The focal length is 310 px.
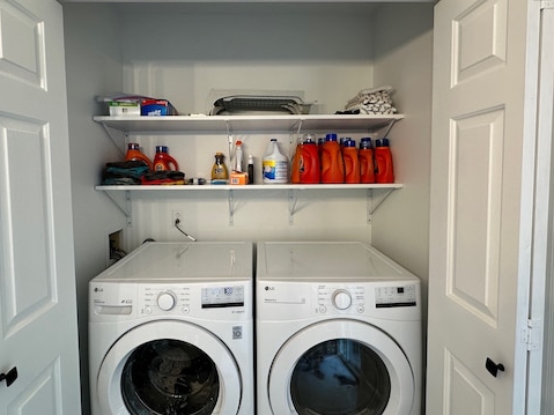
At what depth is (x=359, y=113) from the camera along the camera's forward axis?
181 centimetres

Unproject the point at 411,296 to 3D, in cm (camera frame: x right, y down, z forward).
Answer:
(59, 39, 148)

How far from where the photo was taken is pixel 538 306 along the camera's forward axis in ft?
2.94

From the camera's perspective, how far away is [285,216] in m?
2.23

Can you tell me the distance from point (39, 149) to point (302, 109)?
1.40 m

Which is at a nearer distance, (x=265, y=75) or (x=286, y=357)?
(x=286, y=357)

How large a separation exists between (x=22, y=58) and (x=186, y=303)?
1.08 m

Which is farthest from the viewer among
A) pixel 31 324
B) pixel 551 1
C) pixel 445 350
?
pixel 445 350

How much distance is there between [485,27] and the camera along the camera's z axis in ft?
3.12

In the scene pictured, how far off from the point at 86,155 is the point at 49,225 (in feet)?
2.21

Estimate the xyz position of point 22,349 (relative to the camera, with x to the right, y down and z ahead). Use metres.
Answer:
(-0.76, 0.42, 0.91)

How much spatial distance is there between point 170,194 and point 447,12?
1.80m

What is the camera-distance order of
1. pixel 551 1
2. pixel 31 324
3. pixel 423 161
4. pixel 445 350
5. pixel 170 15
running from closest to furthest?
pixel 551 1 < pixel 31 324 < pixel 445 350 < pixel 423 161 < pixel 170 15

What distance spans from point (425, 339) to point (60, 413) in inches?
61.3

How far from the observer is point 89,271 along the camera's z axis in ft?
5.20

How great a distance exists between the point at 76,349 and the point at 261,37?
6.76 feet

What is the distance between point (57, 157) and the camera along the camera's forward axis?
41.4 inches

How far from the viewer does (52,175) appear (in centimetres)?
102

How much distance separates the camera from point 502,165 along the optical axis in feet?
3.03

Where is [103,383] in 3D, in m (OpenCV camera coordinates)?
(-0.76, 0.76, 1.37)

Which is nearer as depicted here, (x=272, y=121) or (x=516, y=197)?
(x=516, y=197)

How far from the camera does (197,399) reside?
61.5 inches

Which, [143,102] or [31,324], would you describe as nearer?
[31,324]
